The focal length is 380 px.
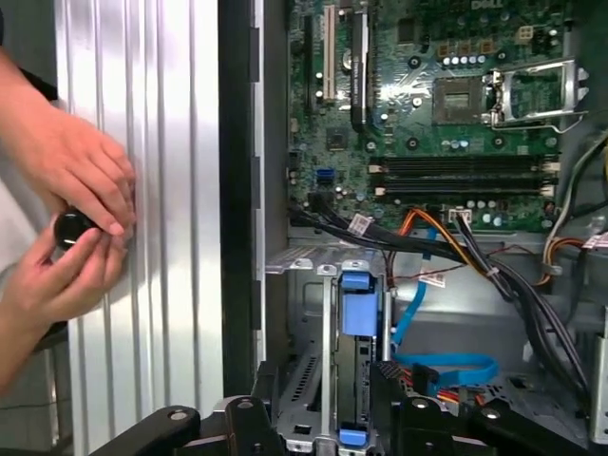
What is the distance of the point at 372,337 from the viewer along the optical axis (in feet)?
0.784

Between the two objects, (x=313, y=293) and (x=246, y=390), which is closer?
(x=246, y=390)

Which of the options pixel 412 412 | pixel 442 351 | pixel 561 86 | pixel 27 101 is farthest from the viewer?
pixel 27 101

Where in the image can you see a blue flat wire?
(465,360)

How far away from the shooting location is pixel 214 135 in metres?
0.413

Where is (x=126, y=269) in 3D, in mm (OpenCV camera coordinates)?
(-209, 44, 448)

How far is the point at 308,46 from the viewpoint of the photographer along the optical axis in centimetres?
36.0

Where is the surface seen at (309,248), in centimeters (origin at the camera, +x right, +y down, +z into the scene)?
(0.7, 1.5, 35.7)

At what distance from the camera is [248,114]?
223mm

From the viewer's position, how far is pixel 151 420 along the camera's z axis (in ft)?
0.339

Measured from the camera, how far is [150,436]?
0.095 meters

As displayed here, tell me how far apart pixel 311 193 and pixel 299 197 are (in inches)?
1.25

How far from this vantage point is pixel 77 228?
1.306ft

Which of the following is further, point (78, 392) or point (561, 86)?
point (78, 392)

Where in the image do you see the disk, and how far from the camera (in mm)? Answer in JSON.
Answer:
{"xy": [357, 386], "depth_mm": 243}

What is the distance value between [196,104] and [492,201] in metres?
0.319

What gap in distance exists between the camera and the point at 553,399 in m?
0.330

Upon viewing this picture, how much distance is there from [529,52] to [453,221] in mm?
163
